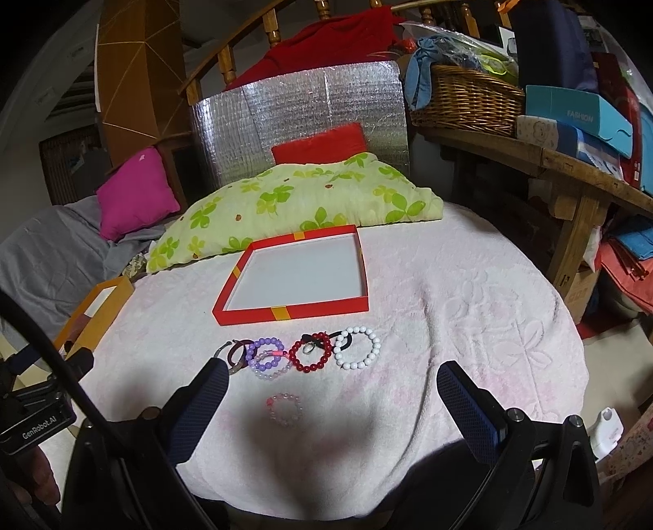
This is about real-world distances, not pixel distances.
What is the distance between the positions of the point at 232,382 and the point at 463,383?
0.318m

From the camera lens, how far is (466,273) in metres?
0.428

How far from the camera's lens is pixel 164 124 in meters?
0.787

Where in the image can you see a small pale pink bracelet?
[285,409]

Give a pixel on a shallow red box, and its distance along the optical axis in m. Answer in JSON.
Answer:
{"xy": [294, 314], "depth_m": 0.392}

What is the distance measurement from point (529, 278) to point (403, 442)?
1.332 ft

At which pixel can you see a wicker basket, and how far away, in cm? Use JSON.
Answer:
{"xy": [465, 100], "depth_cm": 51.1}

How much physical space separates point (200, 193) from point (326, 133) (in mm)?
705

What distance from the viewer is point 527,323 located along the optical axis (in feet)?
1.013

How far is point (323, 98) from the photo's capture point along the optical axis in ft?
2.874

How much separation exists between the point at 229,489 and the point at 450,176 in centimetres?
135.9

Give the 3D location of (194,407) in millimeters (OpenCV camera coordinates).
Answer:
(-50, 44, 74)

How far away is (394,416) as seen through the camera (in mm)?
253

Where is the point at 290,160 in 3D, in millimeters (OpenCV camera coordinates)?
(-182, -561, 1004)

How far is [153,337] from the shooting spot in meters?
0.415

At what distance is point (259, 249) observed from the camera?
0.616 metres

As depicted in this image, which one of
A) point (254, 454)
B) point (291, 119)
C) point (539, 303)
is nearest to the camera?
point (254, 454)

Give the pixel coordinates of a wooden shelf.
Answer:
(571, 163)

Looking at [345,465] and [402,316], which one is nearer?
[345,465]

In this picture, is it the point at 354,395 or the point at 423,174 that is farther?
the point at 423,174

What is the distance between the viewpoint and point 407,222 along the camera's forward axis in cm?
63.3
